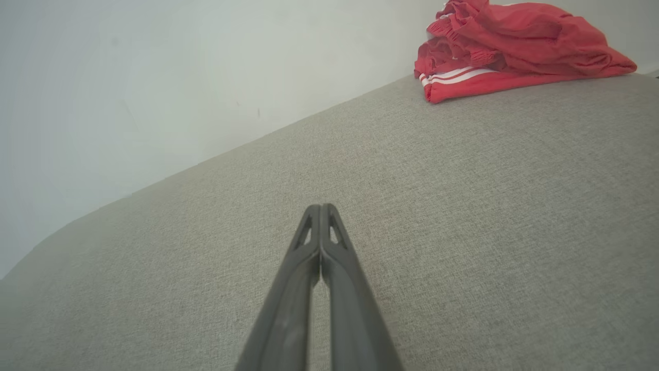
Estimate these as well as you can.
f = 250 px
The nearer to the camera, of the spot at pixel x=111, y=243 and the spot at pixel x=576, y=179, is the spot at pixel x=576, y=179.
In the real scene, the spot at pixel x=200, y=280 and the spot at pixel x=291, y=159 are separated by 169 mm, point to point.
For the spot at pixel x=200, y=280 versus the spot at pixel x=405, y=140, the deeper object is the spot at pixel x=405, y=140.
